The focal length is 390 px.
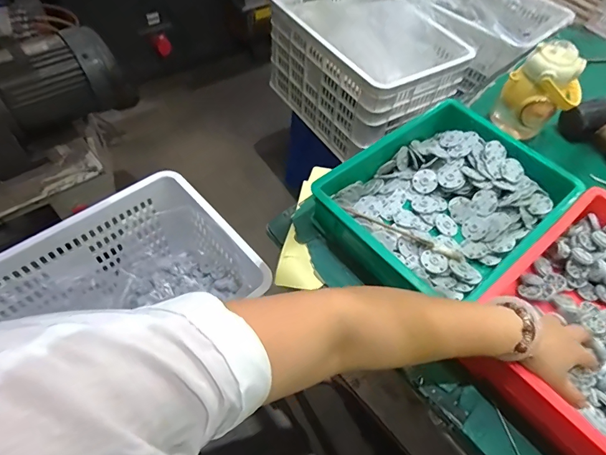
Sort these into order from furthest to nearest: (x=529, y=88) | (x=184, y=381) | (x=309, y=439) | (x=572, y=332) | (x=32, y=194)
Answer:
(x=309, y=439)
(x=32, y=194)
(x=529, y=88)
(x=572, y=332)
(x=184, y=381)

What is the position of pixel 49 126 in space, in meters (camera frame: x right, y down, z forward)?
(-0.736, -0.292, 1.142)

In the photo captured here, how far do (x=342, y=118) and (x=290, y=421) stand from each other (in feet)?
2.98

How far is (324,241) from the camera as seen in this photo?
0.60 m

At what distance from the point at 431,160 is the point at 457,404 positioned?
379 millimetres

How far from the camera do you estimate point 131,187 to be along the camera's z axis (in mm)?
825

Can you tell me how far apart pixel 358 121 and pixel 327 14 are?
0.47 meters

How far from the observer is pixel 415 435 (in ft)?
2.39

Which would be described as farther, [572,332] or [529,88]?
[529,88]

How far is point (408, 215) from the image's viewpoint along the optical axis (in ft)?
2.08

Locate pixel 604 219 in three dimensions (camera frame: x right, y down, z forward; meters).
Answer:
(0.462, -0.013, 0.602)

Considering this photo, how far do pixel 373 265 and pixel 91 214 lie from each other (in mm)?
584

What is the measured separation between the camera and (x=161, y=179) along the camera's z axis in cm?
83.9

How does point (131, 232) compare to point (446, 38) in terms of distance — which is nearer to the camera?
point (131, 232)

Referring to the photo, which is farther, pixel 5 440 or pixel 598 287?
pixel 598 287

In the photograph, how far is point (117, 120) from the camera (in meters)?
1.93

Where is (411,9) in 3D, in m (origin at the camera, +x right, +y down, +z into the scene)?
(0.315, -0.631, 1.140)

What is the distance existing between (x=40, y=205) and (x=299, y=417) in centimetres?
94.8

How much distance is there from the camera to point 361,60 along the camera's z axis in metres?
0.99

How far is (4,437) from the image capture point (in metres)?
0.15

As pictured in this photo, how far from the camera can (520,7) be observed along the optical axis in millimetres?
1447

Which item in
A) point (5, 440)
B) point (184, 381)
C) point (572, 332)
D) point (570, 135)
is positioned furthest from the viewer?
point (570, 135)

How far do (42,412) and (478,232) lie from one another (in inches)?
23.38
